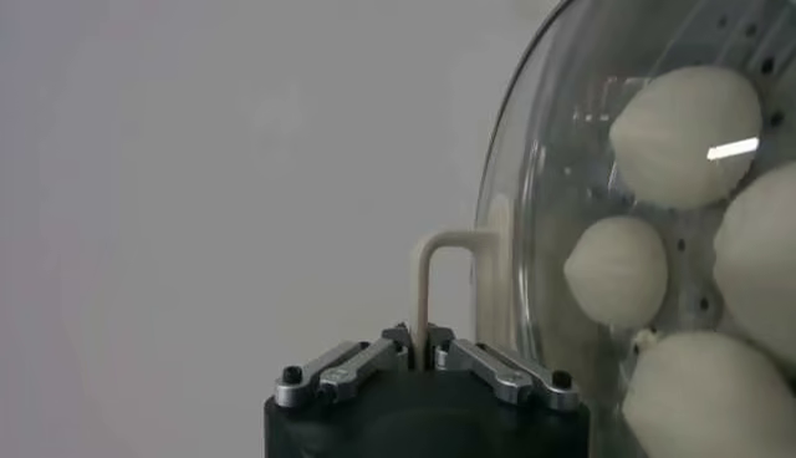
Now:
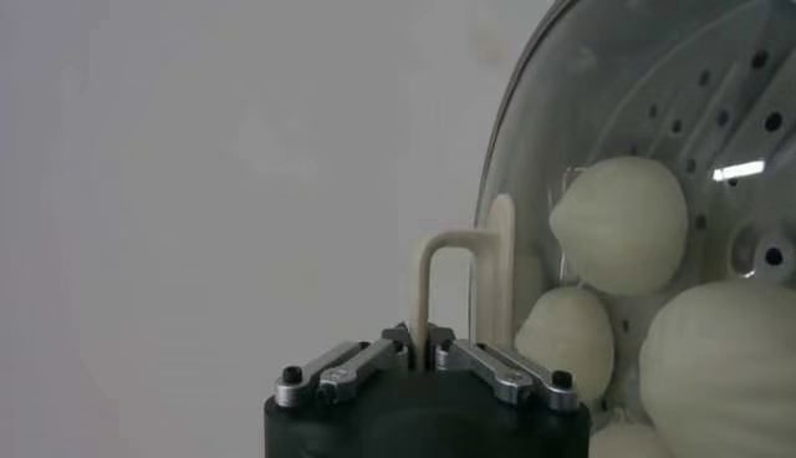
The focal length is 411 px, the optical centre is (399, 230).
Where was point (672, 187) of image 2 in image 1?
[742, 91]
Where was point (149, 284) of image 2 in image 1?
[184, 231]
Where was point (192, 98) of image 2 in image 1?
[226, 48]
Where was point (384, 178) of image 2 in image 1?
[417, 131]
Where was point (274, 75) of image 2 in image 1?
[307, 26]
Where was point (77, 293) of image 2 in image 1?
[114, 238]
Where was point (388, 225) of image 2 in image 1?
[420, 179]
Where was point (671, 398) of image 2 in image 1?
[755, 269]
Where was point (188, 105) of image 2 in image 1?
[222, 55]
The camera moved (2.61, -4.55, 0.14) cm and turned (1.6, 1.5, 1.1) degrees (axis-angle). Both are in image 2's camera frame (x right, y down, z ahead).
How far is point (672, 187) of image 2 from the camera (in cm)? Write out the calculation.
Match in image 1: (742, 91)
Lens distortion: small
With the camera's turn undone = (742, 91) rotated by (-1.6, -1.5, -1.1) degrees = (719, 100)
Disparity in y = 100 - 187 = -87 px
Pixels from centre = 100 - 230 = -130 px
Depth = (focal length × move down - pixels from centre × move ahead) / disparity = (411 × (-4.55) - (-130) × 0.14) / (-87) = (-1870.05 - (-18.2)) / (-87) = -1851.85 / (-87) = 21.3 cm
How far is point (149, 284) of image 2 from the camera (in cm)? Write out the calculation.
Match in image 1: (184, 231)
Lens distortion: small
With the camera's turn undone = (184, 231) rotated by (-1.6, -1.5, -1.1) degrees = (170, 247)
Disparity in y = 247 - 284 = -37 px
Pixels from centre = 247 - 230 = 17 px
Depth = (focal length × move down - pixels from centre × move ahead) / disparity = (411 × (-4.55) - 17 × 0.14) / (-37) = (-1870.05 - 2.38) / (-37) = -1872.43 / (-37) = 50.6 cm
